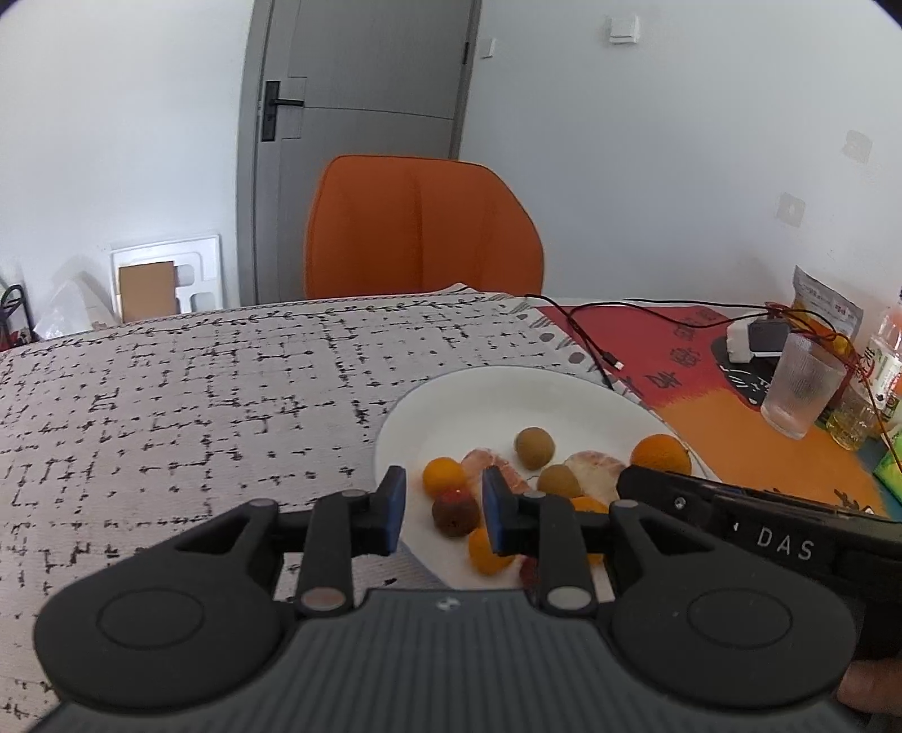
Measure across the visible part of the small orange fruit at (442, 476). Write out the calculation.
True size: about 2.4 cm
Edge pixels: (422, 482), (463, 470)
Apparent size = sqrt((463 - 422)^2 + (482 - 470)^2) = 43 px
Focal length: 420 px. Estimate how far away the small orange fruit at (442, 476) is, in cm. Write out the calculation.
Depth = focal length * true size / apparent size = 420 * 2.4 / 43 = 23.4 cm
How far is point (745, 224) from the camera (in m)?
0.631
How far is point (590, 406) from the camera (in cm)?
29.8
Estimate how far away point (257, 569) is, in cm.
6.9
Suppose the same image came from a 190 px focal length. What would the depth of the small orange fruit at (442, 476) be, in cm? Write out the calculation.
Depth = focal length * true size / apparent size = 190 * 2.4 / 43 = 10.6 cm
